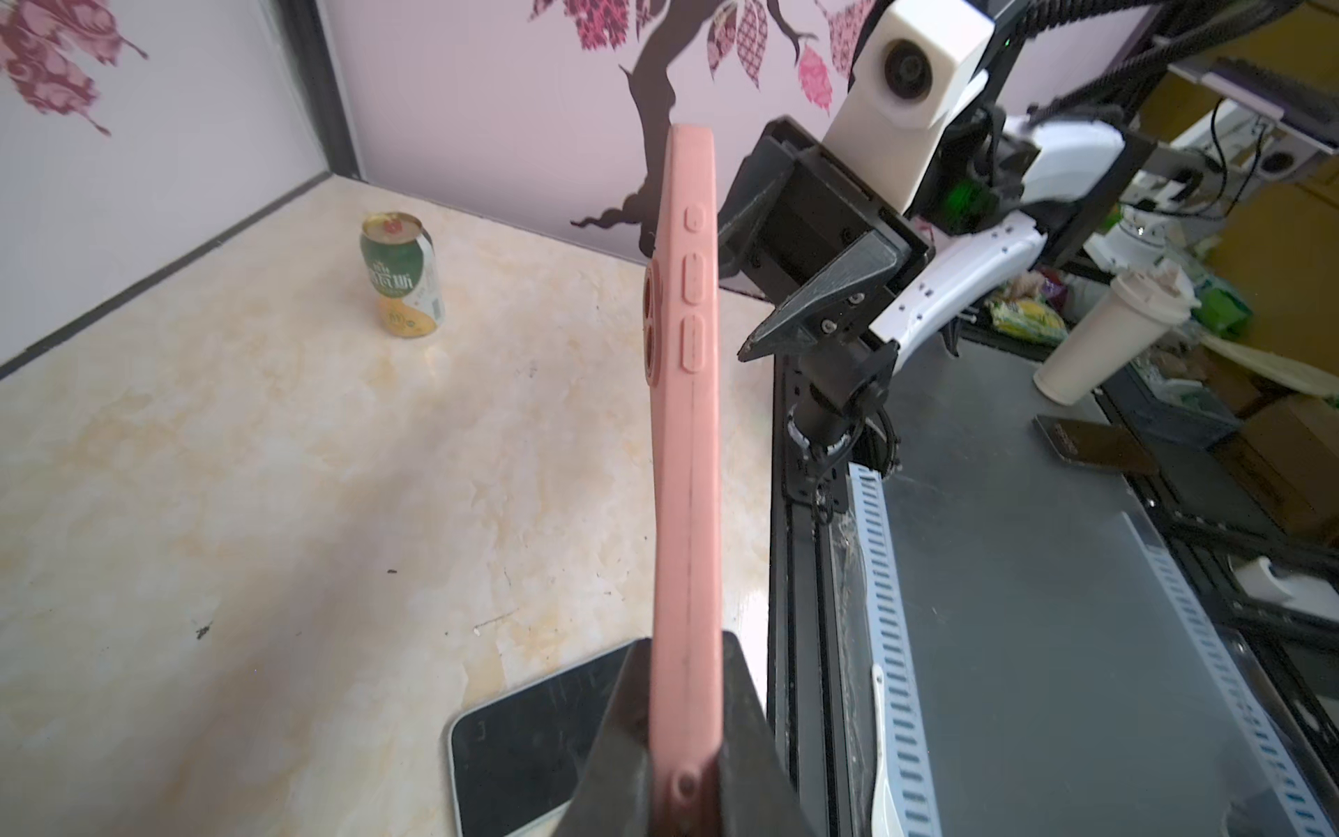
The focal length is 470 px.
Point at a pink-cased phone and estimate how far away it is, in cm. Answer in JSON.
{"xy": [681, 303], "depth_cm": 8.8}
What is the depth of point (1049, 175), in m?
0.39
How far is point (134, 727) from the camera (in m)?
0.29
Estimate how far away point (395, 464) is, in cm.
43.6
